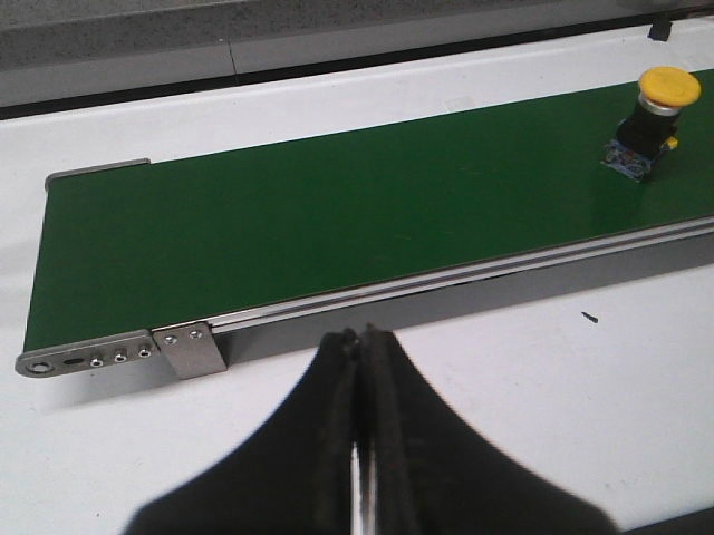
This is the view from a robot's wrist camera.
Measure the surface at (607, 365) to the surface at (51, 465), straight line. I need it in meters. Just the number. 0.387
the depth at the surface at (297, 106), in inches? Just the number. 22.9
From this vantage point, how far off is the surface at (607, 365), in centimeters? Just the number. 40.2
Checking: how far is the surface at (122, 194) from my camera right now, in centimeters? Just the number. 41.3
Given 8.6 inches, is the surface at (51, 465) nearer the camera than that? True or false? False
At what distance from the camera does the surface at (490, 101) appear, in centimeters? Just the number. 58.5
